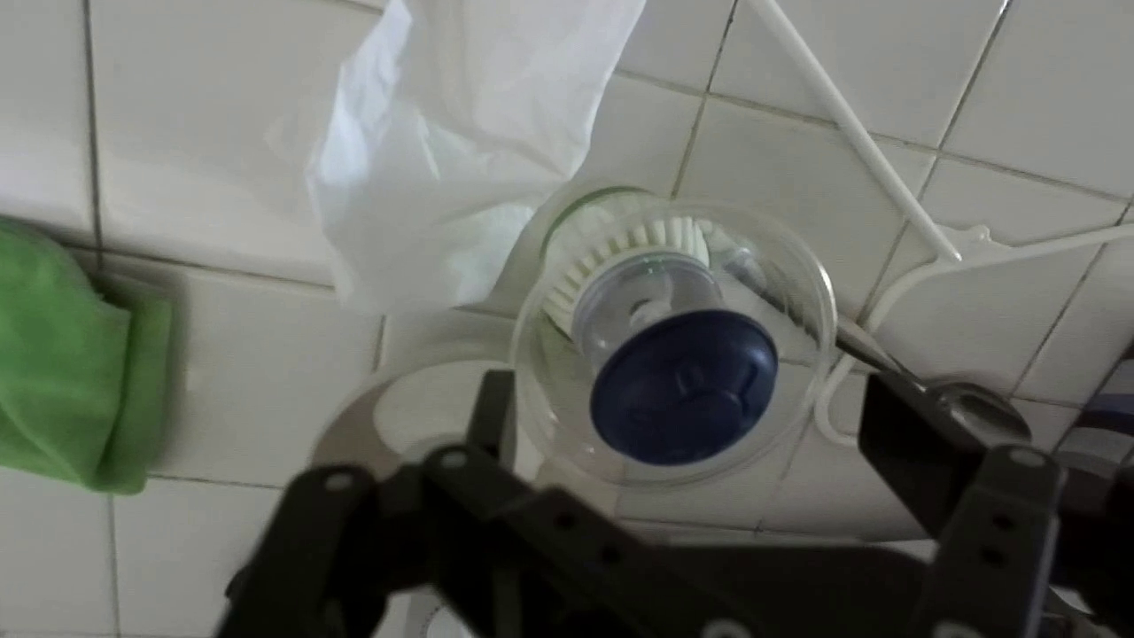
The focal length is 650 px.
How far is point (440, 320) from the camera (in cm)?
29.1
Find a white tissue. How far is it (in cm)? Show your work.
Pixel: (474, 76)
Opposite edges: (337, 92), (567, 180)
Size in pixels = sqrt((567 - 337)**2 + (180 - 92)**2) = 246 px
True size ~ 8.7 cm
Distance = focal length * true size / size in pixels = 650 * 8.7 / 246 = 23.0 cm
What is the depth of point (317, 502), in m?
0.102
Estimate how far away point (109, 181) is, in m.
0.248
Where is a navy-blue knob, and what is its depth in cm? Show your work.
Pixel: (687, 379)
Opposite edges: (598, 432), (774, 344)
Size in pixels = sqrt((774 - 598)**2 + (432 - 344)**2) = 197 px
True size ~ 5.8 cm
Distance = focal length * true size / size in pixels = 650 * 5.8 / 197 = 19.1 cm
